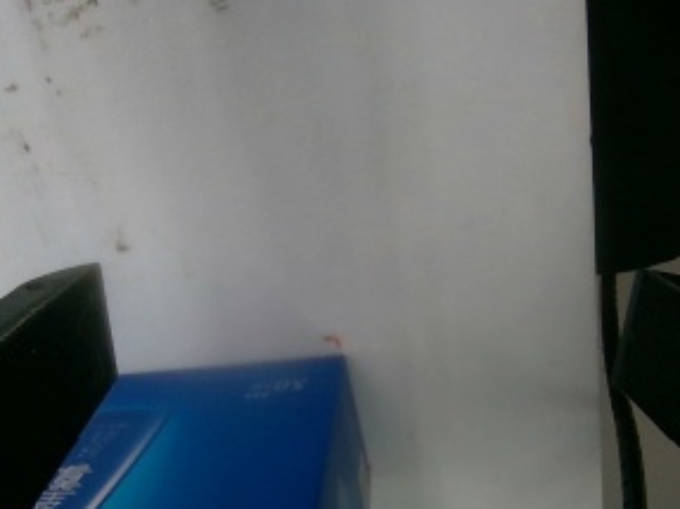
How far into the scene is pixel (223, 500), counting from the camera? Use mm. Leave out the unit. 205
Need depth of pixel (536, 39) from the camera. Use mm. Leave out the unit. 235
How far does pixel (399, 325) lie from the point of view of this shot? Use mm. Leave out the unit. 290
How far is pixel (77, 242) from where the picture was taken? Use mm. Leave out the unit. 293
i need the depth for pixel (456, 500)
Use mm. Leave out the unit. 329
In this picture, how far from the camera is pixel (323, 382)? Use mm. Leave out the unit. 277
Work out how far pixel (323, 382) is from pixel (399, 325). Use mm. Leave out the unit. 53
